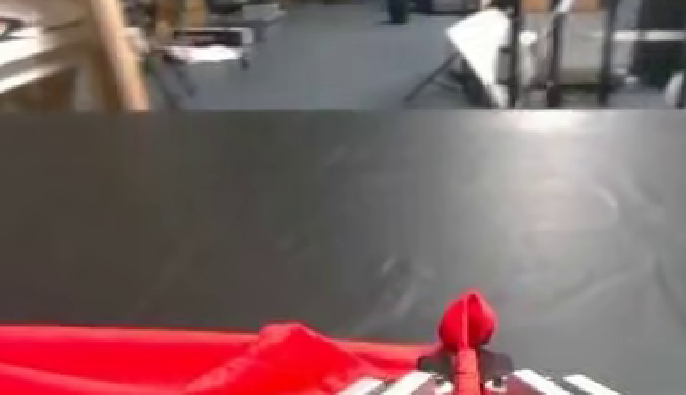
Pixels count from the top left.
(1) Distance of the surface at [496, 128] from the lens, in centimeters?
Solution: 45.8 cm.
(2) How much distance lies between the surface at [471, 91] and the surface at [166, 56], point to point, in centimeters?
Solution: 232.9 cm.
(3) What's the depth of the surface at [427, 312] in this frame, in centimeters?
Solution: 26.0 cm.
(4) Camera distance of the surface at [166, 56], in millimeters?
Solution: 4493 mm.
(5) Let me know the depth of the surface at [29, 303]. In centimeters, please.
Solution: 30.2 cm.
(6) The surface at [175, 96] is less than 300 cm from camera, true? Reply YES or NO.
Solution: NO.
